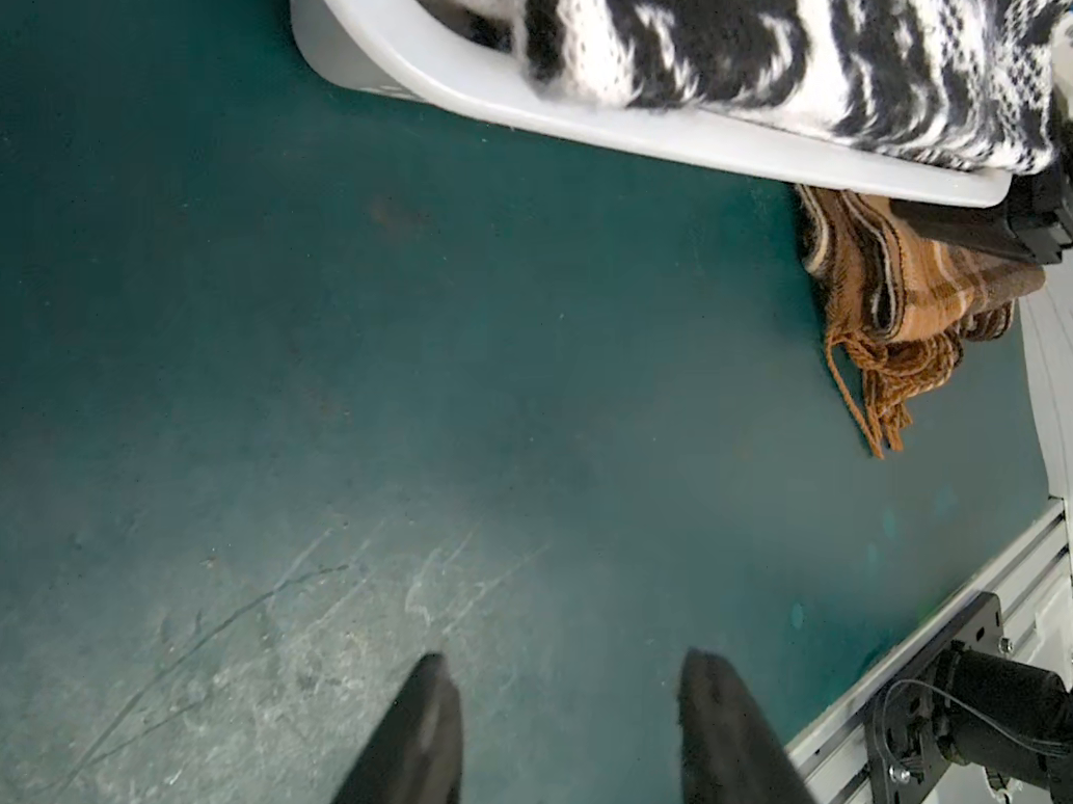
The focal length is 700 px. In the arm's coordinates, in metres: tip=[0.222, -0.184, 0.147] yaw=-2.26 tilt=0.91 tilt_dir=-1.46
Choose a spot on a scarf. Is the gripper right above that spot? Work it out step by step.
Scarf: pixel (916, 287)
Where the gripper would land: (259, 551)
Offset right in the picture: about 0.330 m
Offset up in the picture: about 0.100 m
Picture right, in the arm's axes = (cos(yaw), sin(yaw)) = (cos(-2.26), sin(-2.26)) = (-0.636, -0.772)
Picture up, in the arm's axes = (-sin(yaw), cos(yaw)) = (0.772, -0.636)
Move = offset right * picture right + offset up * picture up = 0.330 * (-0.636, -0.772) + 0.100 * (0.772, -0.636) = (-0.133, -0.318) m
New position = tip + move = (0.222, -0.184) + (-0.133, -0.318) = (0.089, -0.502) m
Length of the move = sqrt((-0.133)^2 + (-0.318)^2) = 0.345 m
Lined up (within 0.02 m)? 0.345 >= 0.02, so no
